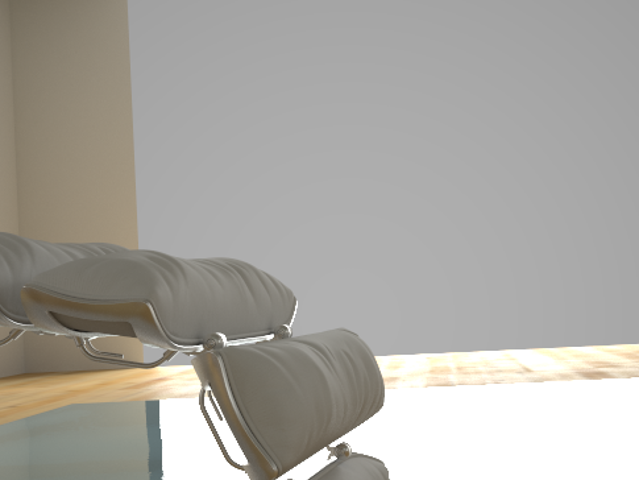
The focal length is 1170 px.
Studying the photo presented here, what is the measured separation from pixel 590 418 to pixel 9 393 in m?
3.10

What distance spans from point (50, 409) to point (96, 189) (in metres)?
3.10

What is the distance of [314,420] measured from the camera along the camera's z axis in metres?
1.06

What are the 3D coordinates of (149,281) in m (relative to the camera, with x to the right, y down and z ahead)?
(-0.15, 0.04, 1.04)

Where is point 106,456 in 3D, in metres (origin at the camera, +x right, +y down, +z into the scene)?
(-0.50, 0.51, 2.74)

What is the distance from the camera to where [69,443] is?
3.07 m

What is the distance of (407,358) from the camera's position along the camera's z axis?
21.6 feet

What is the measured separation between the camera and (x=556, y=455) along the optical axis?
7.74 ft

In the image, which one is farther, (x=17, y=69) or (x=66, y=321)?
(x=17, y=69)

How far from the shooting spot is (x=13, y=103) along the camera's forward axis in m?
7.26

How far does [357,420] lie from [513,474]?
2.96ft

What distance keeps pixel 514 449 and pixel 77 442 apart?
1220 mm

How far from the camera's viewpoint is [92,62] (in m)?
7.22

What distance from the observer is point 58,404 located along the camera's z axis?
4.48 metres

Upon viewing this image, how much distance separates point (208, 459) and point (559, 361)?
10.5ft

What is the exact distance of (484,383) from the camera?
4419 millimetres

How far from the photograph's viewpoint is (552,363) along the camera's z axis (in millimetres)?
5417

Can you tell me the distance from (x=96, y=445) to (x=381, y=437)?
2.43 ft

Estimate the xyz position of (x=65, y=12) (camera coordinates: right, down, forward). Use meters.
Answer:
(-1.56, -1.40, 7.25)

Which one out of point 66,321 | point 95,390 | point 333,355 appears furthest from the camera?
point 95,390

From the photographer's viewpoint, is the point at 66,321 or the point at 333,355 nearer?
the point at 66,321

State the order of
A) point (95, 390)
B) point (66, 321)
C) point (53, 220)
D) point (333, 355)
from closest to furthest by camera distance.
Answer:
point (66, 321)
point (333, 355)
point (95, 390)
point (53, 220)

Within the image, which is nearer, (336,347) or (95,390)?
(336,347)
